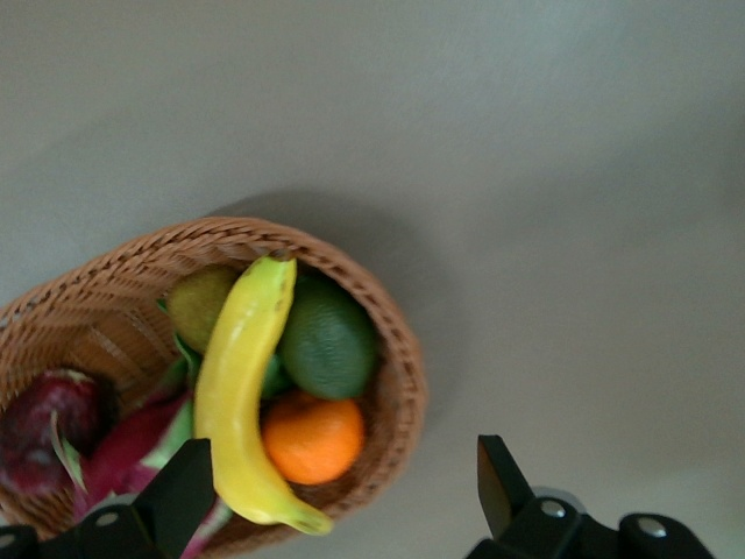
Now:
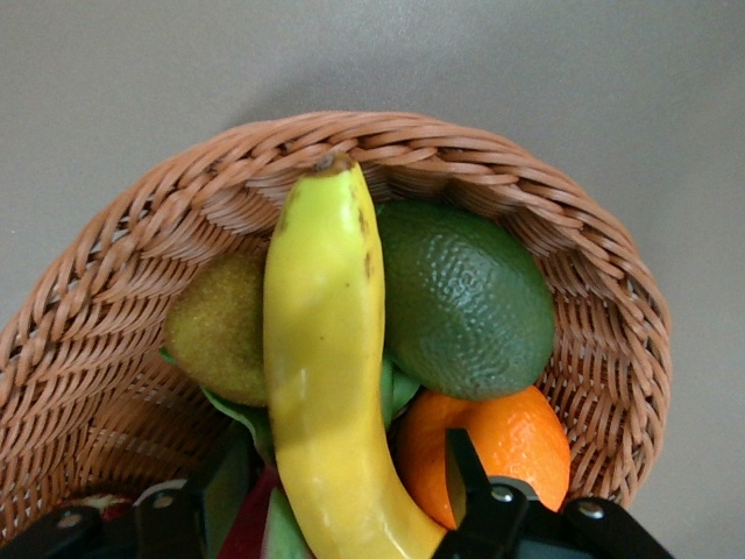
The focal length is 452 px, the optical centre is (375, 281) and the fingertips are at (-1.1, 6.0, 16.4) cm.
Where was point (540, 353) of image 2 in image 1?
[354, 383]
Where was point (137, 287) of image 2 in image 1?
[167, 264]
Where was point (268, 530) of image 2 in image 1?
[174, 421]
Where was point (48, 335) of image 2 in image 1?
[112, 272]
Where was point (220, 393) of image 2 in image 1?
[183, 337]
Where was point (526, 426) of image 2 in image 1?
[337, 423]
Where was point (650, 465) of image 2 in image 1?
[396, 472]
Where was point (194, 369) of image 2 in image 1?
[177, 319]
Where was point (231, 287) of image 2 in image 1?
[213, 285]
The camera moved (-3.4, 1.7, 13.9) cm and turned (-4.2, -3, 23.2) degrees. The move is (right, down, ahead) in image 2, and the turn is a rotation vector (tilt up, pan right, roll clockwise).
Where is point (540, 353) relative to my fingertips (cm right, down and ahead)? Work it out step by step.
Same point in image 1: (354, 383)
Lens distortion: small
Without the rotation = (354, 383) rotated by (4.2, 3, -23.2) degrees = (412, 345)
Disparity in x = 412 - 540 = -128 px
Pixels from centre = 412 - 375 = 37 px
Depth = (focal length * move right - pixels from centre * move ahead) / disparity = (452 * (-3.4) - 37 * 13.9) / (-128) = (-1536.8 - 514.3) / (-128) = -2051.1 / (-128) = 16.0 cm
Right of the camera = (x - centre x) * depth / focal length = (540 - 375) * 16.0 / 452 = 5.8 cm
Down from the camera = (y - centre y) * depth / focal length = (353 - 281) * 16.0 / 452 = 2.5 cm
From the fingertips = (right, down, depth) - fingertips = (5.8, 2.5, 16.0) - (-1.1, 6.0, 16.4) = (6.9, -3.5, -0.4) cm
Would closing now pinch that exact spot? no
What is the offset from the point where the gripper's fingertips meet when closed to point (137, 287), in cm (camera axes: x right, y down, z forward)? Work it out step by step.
Same point in image 1: (167, 264)
Lens distortion: small
Without the rotation = (167, 264) rotated by (4.2, 3, -23.2) degrees = (198, 309)
Disparity in x = 198 - 137 = 61 px
Pixels from centre = 198 - 375 = -177 px
Depth = (focal length * move right - pixels from centre * move ahead) / disparity = (452 * (-3.4) - (-177) * 13.9) / 61 = (-1536.8 - (-2460.3)) / 61 = 923.5 / 61 = 15.1 cm
Right of the camera = (x - centre x) * depth / focal length = (137 - 375) * 15.1 / 452 = -8.0 cm
Down from the camera = (y - centre y) * depth / focal length = (287 - 281) * 15.1 / 452 = 0.2 cm
From the fingertips = (right, down, depth) - fingertips = (-8.0, 0.2, 15.1) - (-1.1, 6.0, 16.4) = (-6.9, -5.8, -1.3) cm
Would closing now pinch that exact spot? no
